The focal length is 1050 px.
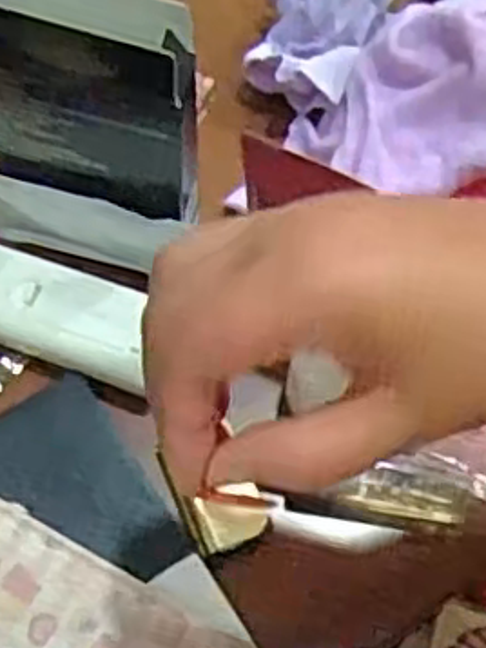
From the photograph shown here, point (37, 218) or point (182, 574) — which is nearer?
point (182, 574)

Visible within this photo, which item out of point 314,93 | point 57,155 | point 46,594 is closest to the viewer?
point 46,594

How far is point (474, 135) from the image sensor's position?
529 mm

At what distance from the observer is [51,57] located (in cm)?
48.1

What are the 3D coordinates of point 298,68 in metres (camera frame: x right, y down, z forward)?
(0.029, -0.137, 0.569)

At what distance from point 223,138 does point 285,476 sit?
34.3 centimetres

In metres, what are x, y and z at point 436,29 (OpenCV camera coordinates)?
(0.097, -0.148, 0.541)

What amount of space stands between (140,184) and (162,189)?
0.43 inches

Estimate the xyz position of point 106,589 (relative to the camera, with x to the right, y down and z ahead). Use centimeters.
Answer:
(-6.1, 11.7, 46.0)

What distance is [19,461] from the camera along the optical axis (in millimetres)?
513

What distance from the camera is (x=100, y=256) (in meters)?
0.558

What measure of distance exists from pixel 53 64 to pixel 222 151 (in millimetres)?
144

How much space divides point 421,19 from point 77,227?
0.206m

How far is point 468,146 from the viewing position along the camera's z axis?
20.78 inches

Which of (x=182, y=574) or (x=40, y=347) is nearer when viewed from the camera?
(x=182, y=574)

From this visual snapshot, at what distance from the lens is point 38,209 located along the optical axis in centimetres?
53.5

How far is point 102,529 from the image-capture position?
49.3 centimetres

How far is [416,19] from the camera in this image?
1.806ft

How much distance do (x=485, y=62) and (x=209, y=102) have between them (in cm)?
15.9

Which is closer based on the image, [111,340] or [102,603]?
[102,603]

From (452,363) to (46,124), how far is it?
27.3 centimetres

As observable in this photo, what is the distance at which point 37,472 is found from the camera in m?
0.510

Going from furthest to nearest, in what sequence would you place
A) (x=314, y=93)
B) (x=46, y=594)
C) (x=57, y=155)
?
(x=314, y=93) > (x=57, y=155) > (x=46, y=594)
